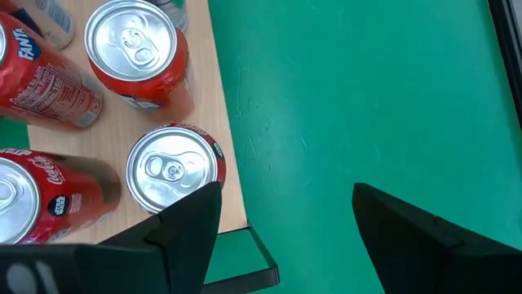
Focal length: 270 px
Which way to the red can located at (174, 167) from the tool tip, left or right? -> left
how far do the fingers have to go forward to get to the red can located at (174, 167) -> 4.9 cm
